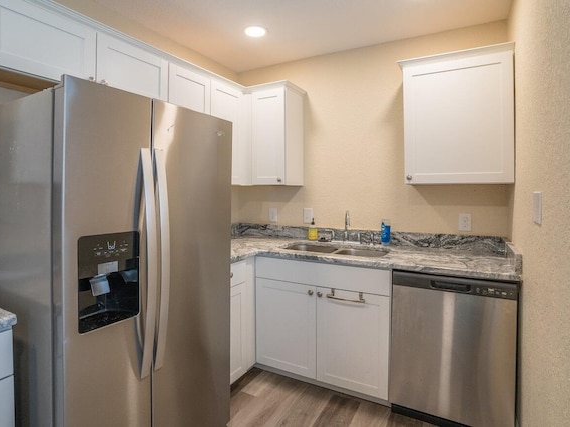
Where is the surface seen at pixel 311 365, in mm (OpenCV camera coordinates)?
(175, 1027, 2236)

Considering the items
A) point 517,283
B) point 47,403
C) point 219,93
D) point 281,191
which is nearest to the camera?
point 47,403

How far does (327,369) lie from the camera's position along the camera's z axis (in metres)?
2.19

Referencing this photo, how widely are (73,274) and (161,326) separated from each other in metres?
0.43

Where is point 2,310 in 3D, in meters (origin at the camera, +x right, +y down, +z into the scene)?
(-1.02, 0.35, 1.18)

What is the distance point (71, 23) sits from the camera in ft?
5.23

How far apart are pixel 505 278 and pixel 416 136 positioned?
102 cm

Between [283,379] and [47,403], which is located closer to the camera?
[47,403]

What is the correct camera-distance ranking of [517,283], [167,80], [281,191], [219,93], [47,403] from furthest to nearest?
[281,191] > [219,93] > [167,80] > [517,283] > [47,403]

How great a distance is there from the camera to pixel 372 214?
8.79 ft

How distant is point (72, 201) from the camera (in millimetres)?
1090

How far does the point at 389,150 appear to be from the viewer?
260 centimetres

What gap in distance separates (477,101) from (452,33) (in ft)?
2.35

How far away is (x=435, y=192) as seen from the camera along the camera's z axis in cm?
246

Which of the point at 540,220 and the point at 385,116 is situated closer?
the point at 540,220

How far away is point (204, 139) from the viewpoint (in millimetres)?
1575

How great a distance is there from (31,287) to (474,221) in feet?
8.31

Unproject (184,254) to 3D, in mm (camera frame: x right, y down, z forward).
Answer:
(-454, 186, 1497)

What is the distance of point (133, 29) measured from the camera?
7.42 ft

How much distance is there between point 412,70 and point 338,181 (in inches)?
39.1

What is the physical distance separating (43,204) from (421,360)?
1.97m

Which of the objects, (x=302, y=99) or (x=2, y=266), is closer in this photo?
(x=2, y=266)

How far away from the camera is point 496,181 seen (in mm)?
1981
